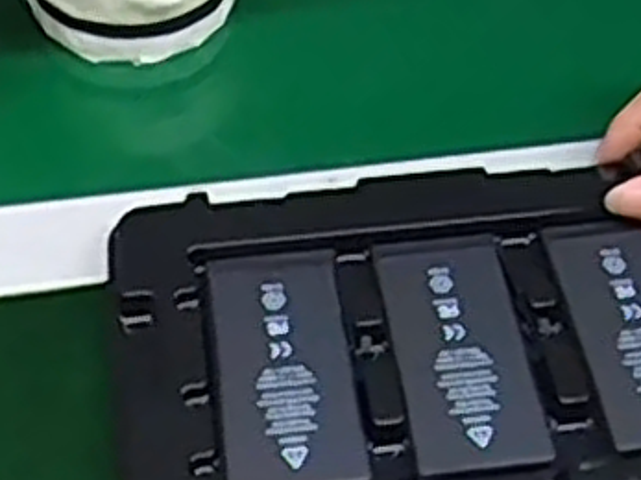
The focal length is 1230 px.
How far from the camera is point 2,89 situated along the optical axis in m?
0.506

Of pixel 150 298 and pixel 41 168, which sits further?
pixel 41 168

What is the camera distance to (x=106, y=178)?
525 mm

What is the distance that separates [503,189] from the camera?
1.440ft

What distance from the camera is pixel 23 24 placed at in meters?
0.503

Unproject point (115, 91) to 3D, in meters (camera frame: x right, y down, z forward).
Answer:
(-0.086, -0.062, 0.513)

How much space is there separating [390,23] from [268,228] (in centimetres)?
27.1

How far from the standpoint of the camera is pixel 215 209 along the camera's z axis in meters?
0.428

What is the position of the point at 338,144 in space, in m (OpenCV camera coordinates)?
(0.011, -0.057, 0.739)

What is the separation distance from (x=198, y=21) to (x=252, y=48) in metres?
0.225

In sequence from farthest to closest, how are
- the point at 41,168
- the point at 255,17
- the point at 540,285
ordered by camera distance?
1. the point at 255,17
2. the point at 41,168
3. the point at 540,285

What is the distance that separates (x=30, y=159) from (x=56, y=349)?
5.29 inches

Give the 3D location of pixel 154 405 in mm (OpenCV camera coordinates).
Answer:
(-51, 51, 382)

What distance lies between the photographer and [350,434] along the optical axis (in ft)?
1.243

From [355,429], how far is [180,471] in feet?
0.179

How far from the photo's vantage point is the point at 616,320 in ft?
1.339

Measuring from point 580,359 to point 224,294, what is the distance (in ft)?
0.384

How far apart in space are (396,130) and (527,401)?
0.348 m

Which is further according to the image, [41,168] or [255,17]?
[255,17]

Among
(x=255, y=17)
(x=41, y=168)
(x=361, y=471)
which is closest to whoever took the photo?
(x=361, y=471)

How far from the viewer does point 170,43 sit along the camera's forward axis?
49.3 centimetres

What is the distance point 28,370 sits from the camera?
0.402 meters

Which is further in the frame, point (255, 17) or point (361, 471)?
point (255, 17)
